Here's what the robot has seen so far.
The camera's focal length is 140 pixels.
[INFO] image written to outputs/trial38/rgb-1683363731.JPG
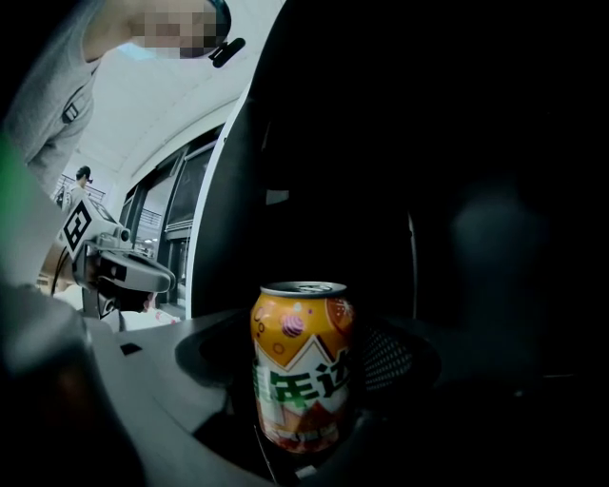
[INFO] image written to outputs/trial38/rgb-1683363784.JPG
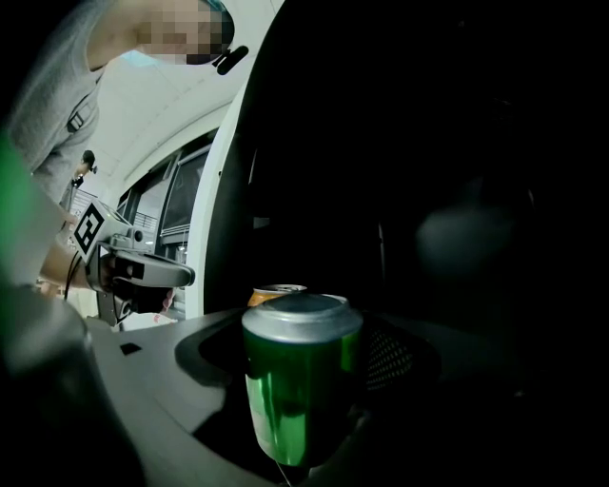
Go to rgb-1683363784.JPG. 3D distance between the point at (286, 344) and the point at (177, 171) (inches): 74.9
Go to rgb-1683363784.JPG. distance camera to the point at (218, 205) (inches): 6.7
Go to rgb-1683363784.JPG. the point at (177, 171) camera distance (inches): 45.3
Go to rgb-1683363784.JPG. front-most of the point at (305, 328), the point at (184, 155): point at (305, 328)
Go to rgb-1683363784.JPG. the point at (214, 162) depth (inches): 23.4
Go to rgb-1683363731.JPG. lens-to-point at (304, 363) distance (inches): 2.3
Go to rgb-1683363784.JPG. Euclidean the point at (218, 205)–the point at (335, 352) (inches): 8.0
